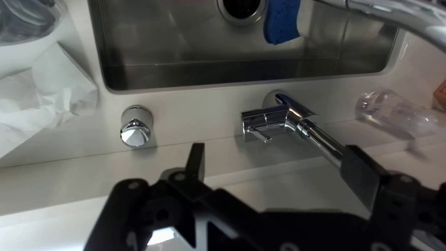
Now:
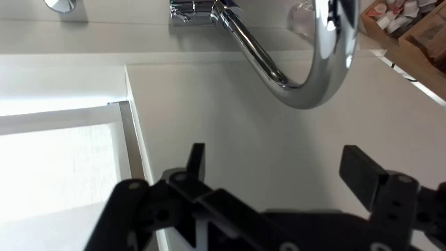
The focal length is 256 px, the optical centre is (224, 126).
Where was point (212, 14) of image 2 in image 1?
[286, 124]
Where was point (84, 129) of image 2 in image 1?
out of view
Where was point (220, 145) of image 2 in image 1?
out of view
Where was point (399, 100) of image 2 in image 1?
out of view
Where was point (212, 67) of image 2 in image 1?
[289, 178]
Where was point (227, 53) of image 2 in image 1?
[303, 160]
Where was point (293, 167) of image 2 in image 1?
out of view
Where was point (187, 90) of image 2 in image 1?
hidden
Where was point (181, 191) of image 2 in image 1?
on the gripper
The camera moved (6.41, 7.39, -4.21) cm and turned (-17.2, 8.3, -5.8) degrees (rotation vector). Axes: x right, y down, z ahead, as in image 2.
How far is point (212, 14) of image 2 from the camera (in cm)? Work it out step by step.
Same point in image 1: (286, 124)
Lens distortion: small
Corrected for the turn = (286, 124) rotated by (17.2, -8.3, 5.8) degrees = (253, 50)
Parallax in x = 253 − 212 = 41 px
Pixels from centre = 253 − 224 = 29 px
Depth = (focal length × move right − pixels from centre × move ahead) ÷ parallax = (256 × 6.41 − 29 × (-4.21)) ÷ 41 = (1640.96 − (-122.09)) ÷ 41 = 1763.05 ÷ 41 = 43.0 cm
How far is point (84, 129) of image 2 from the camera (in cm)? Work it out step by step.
Same point in image 1: out of view, so can't triangulate
Estimated depth ≈ 41.4 cm
